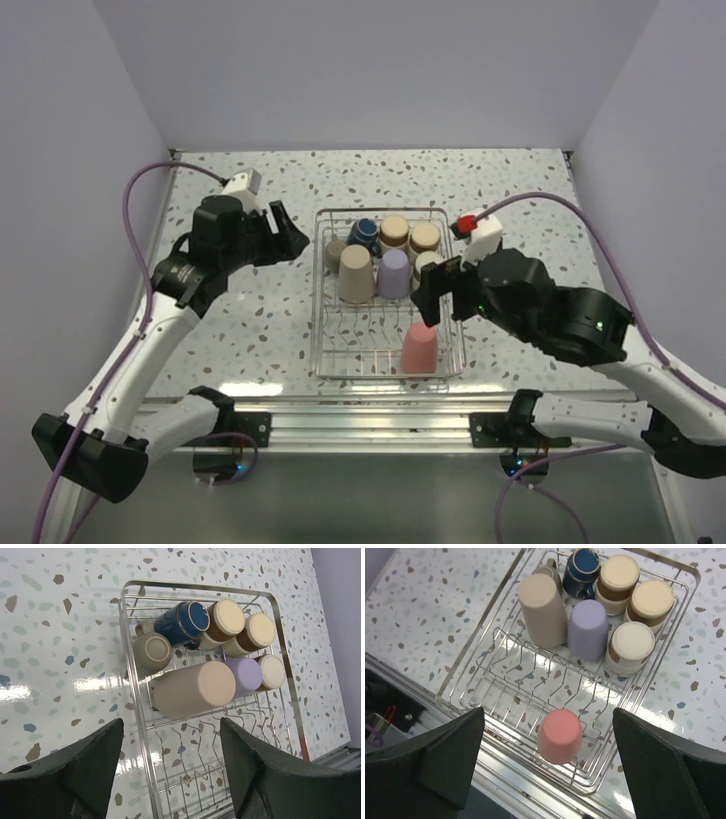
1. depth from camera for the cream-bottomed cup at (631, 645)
0.341 m
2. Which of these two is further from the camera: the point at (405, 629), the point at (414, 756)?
the point at (405, 629)
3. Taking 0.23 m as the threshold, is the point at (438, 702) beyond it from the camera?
yes
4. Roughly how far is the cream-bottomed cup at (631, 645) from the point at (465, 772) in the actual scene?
0.302 m
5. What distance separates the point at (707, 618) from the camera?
0.442 m
